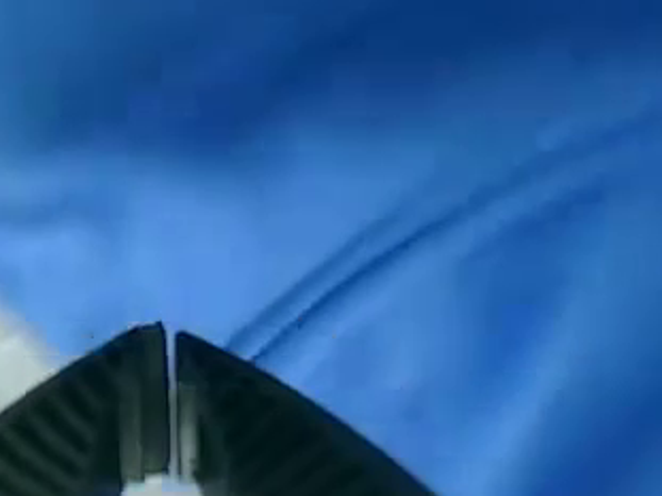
What's the camera's distance to point (301, 435)? No need to be exact. -> Approx. 11 centimetres.
Estimate depth: point (77, 250). No need to be exact. -> Approx. 17 centimetres.
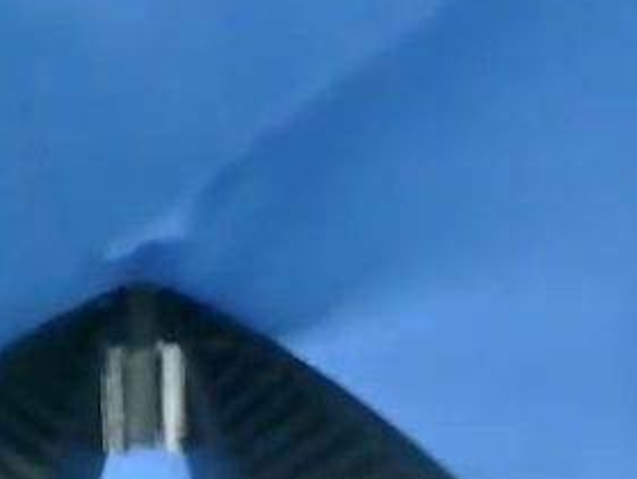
What's the camera's distance to point (357, 354)? No need to be exact. -> Approx. 12 centimetres.
Estimate depth: point (355, 468). No need to be exact. -> Approx. 10 centimetres.
